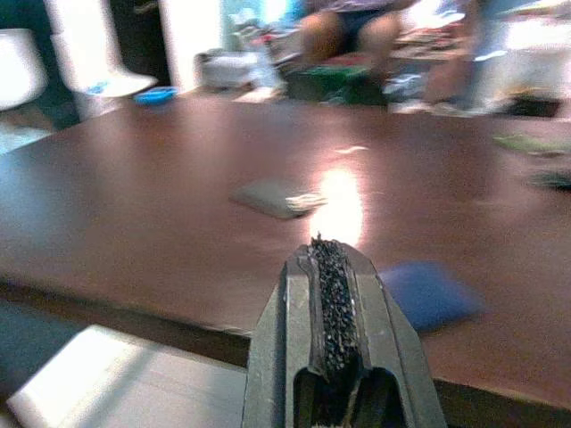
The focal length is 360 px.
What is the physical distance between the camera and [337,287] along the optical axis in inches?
3.32

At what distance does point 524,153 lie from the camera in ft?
1.999

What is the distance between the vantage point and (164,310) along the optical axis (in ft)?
1.024

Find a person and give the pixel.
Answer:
[356, 26]

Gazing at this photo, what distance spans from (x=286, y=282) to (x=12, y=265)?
1.297 ft

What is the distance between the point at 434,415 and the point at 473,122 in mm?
857

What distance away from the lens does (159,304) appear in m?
0.319

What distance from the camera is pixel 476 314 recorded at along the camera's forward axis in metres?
0.303

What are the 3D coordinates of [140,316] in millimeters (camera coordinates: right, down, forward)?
(-125, 91, 311)

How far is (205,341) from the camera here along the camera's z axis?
11.78 inches

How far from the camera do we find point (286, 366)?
0.218ft

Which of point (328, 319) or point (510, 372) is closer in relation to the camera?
point (328, 319)

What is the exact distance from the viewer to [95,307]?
326 millimetres

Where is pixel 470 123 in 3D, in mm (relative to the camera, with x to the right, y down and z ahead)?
(407, -193, 792)

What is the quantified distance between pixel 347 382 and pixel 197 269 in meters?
0.307

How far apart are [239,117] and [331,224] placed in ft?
1.557

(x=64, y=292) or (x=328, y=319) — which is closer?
(x=328, y=319)

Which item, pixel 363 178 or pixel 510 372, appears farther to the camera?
pixel 363 178
